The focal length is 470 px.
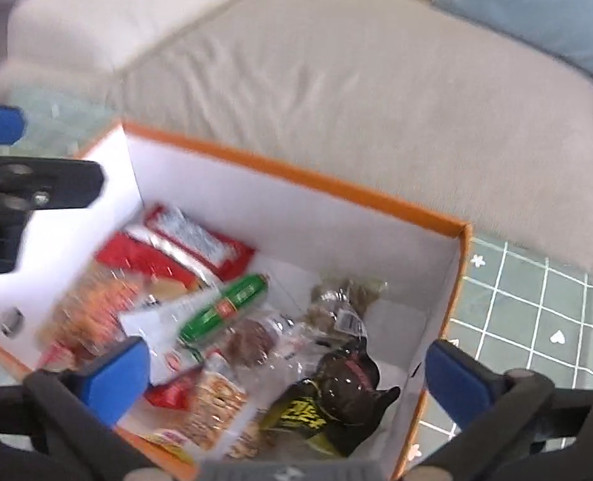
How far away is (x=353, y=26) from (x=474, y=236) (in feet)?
1.476

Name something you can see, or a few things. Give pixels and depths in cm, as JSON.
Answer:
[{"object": "red packet", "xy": [195, 243], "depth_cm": 40.2}, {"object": "orange-edged white box", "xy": [461, 261], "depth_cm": 28.9}, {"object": "green tube", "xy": [224, 309], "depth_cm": 34.6}]

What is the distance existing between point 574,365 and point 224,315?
302mm

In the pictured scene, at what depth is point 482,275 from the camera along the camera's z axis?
0.421 metres

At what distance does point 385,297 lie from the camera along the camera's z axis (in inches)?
15.56

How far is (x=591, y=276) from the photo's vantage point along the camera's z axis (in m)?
0.421

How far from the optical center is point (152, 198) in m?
0.437

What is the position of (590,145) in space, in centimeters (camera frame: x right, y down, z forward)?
(41.5, -13.2, 56.7)

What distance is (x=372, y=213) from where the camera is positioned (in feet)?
1.099

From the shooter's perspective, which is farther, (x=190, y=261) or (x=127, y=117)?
(x=127, y=117)

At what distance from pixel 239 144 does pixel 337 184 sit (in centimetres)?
26.0

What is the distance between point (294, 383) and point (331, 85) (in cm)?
42.4

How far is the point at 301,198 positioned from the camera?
0.353 metres

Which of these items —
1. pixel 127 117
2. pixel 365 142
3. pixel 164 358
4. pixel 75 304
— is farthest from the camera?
pixel 127 117

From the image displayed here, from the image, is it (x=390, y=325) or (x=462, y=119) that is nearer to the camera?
(x=390, y=325)

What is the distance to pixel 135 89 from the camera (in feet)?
2.083

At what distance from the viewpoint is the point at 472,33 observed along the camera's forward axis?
72.8 cm

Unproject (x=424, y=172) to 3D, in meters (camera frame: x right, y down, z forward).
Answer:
(0.144, -0.076, 0.515)
